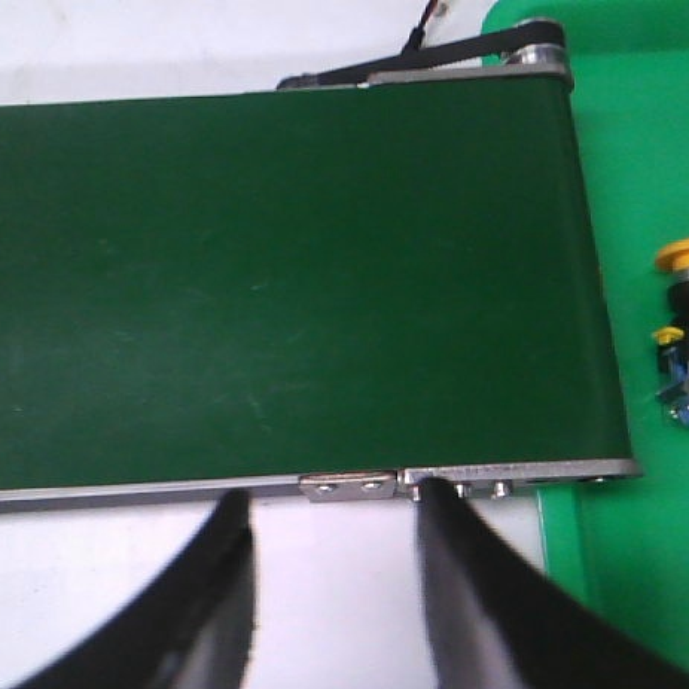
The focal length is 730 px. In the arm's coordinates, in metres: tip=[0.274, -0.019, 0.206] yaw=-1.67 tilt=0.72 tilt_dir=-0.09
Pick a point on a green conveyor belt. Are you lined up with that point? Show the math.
Green conveyor belt: pixel (215, 281)
Going straight down, the gripper lands at: (351, 586)
Offset right in the picture: about -0.046 m
Offset up in the picture: about 0.101 m
Picture right, in the arm's axes = (cos(yaw), sin(yaw)) = (cos(-1.67), sin(-1.67)) = (-0.099, -0.995)
Picture up, in the arm's axes = (-sin(yaw), cos(yaw)) = (0.995, -0.099)
Move = offset right * picture right + offset up * picture up = -0.046 * (-0.099, -0.995) + 0.101 * (0.995, -0.099) = (0.105, 0.036) m
Target = tip + move = (0.274, -0.019) + (0.105, 0.036) = (0.379, 0.017) m
Distance to move = sqrt(0.105^2 + 0.036^2) = 0.111 m
Lined up (within 0.02 m)? 0.111 >= 0.02, so no
